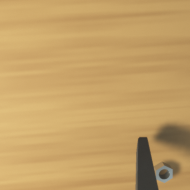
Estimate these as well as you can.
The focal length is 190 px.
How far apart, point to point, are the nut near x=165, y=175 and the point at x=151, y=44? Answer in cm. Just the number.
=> 7.7
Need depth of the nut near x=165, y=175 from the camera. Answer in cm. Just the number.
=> 11.1
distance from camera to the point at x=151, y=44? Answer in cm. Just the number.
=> 10.3
